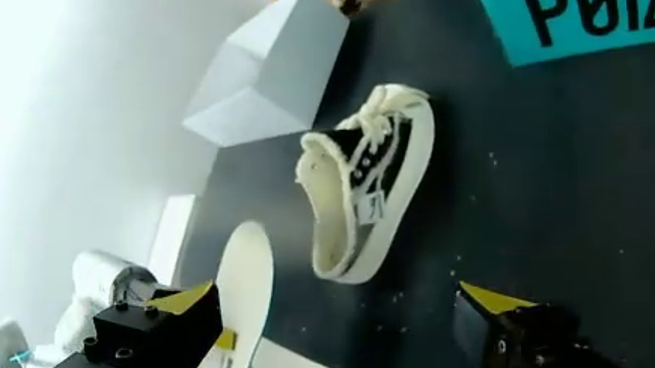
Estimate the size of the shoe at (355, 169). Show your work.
Real size ≈ 24.1 cm
Edges: (312, 265), (395, 85)
Size in the image = sqrt((395 - 312)^2 + (265 - 85)^2) = 198 px
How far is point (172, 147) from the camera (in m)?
1.52
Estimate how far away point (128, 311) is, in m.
0.07
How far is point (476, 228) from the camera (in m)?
0.30
